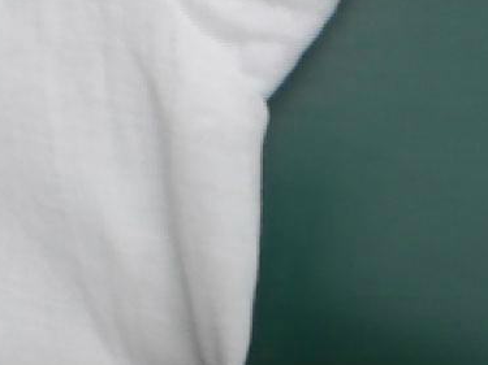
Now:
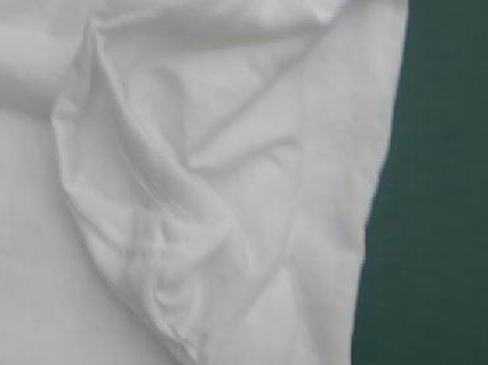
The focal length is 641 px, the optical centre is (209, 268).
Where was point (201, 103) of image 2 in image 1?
out of view
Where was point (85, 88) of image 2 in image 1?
out of view
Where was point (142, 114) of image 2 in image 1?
out of view
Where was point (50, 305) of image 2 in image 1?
out of view
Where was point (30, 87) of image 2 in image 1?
out of view
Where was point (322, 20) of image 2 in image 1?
out of view
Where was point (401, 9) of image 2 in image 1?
out of view
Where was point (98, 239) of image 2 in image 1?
out of view
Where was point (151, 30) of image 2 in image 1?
out of view
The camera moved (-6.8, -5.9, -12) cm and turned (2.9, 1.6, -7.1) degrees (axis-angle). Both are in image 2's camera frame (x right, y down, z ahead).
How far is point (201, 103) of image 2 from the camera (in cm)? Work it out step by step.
Match in image 1: out of view, so can't triangulate
Depth ≈ 25.1 cm
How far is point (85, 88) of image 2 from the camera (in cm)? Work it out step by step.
Match in image 1: out of view, so can't triangulate
Depth ≈ 25.4 cm
